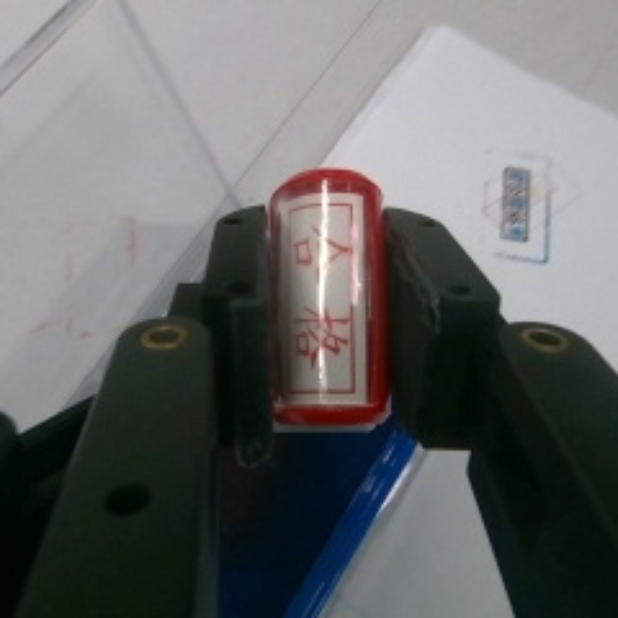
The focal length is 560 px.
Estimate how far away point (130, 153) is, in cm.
21.0
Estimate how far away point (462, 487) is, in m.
0.174
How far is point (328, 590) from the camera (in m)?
0.151
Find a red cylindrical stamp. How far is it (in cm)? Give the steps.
Position in the image: (328, 315)
Endpoints: (324, 170), (332, 422)
Apparent size = sqrt((332 - 324)**2 + (422 - 170)**2) = 252 px
Actual size ~ 4.7 cm
Distance = focal length * actual size / apparent size = 560 * 4.7 / 252 = 10.4 cm
